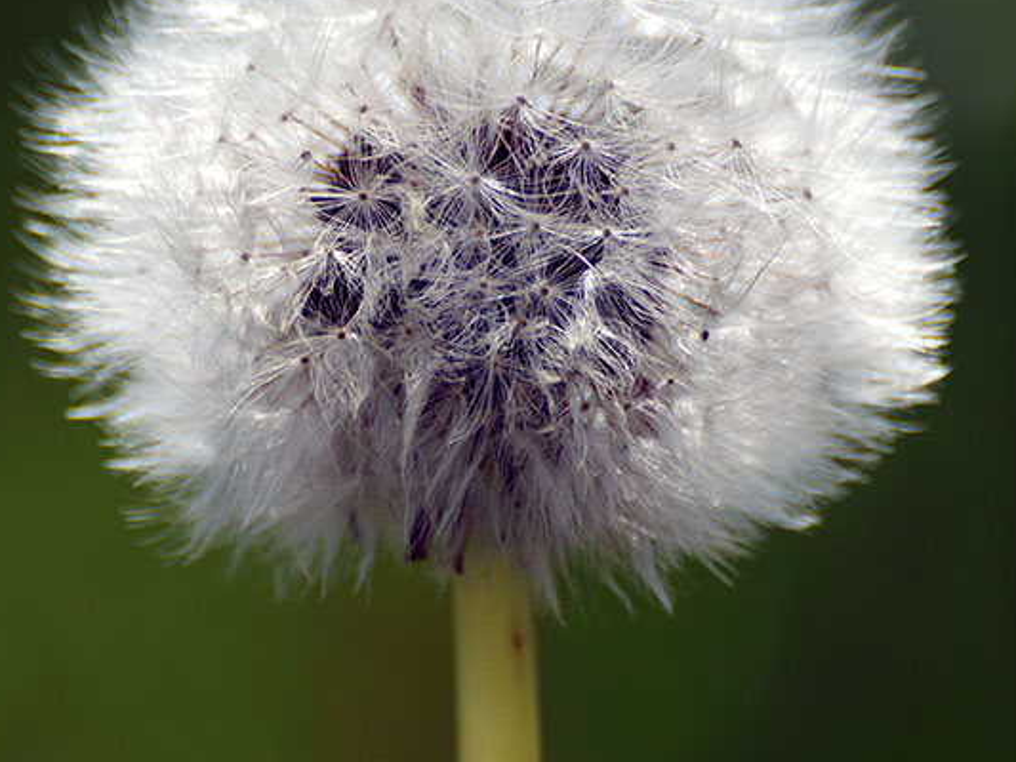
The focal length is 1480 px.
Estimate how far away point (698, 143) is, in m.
0.066
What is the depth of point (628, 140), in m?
0.066
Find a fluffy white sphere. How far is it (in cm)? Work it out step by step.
Location: (492, 220)
Edge pixels: (27, 204), (942, 235)
Span in pixels = √((942 − 27)² + (235 − 204)²) = 916 px
Actual span ≈ 4.2 cm
Depth = focal length × actual span / span in pixels = 1480 × 4.2 / 916 = 6.8 cm
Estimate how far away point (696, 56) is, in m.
0.068
